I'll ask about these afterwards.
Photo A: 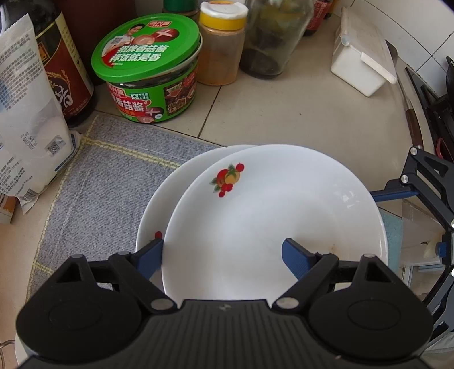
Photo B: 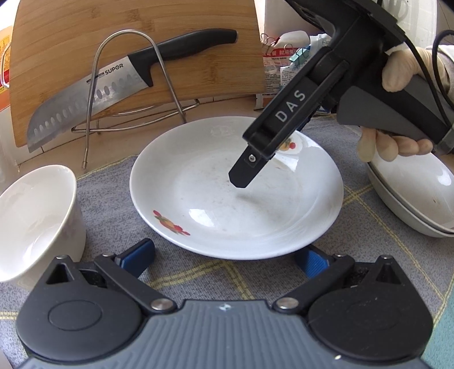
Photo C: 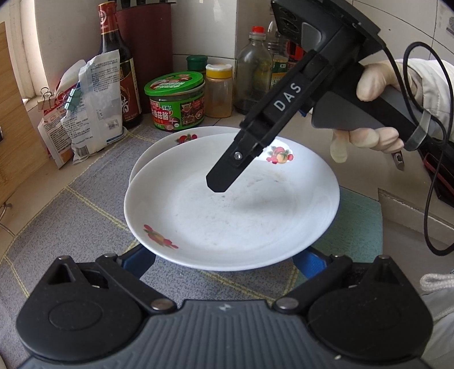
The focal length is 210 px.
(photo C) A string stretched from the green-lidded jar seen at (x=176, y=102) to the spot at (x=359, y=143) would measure 267 mm.
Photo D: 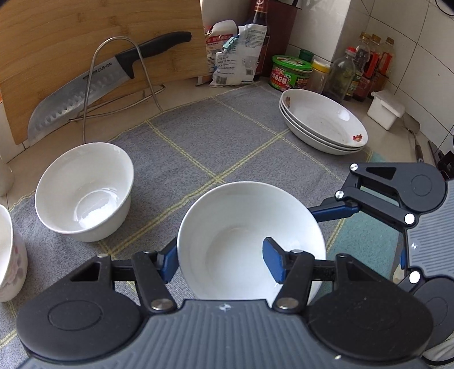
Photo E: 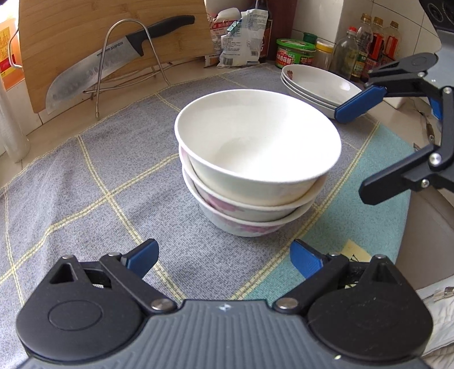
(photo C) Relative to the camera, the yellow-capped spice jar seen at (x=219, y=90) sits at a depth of 360 mm.
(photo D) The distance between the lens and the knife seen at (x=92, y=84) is 235 mm.
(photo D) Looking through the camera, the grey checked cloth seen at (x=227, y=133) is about 335 mm away.
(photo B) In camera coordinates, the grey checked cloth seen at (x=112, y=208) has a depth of 178 mm.
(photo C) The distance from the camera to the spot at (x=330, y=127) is 171 mm.
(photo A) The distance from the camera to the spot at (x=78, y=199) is 174 mm.
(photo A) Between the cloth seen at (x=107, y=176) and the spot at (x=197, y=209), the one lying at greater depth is the cloth seen at (x=107, y=176).
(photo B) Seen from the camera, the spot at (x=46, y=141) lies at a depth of 193 mm.
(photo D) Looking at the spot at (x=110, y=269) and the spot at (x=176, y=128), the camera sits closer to the spot at (x=110, y=269).
